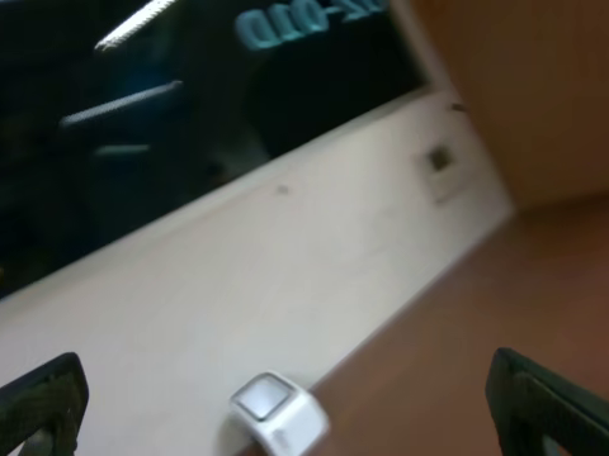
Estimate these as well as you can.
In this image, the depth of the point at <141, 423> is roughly 593 millimeters.
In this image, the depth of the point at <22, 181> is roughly 573 millimeters.
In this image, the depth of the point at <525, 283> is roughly 697 millimeters.
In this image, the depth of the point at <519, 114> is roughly 956 millimeters.
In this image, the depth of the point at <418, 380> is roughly 593 millimeters.
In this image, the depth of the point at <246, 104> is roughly 762 millimeters.
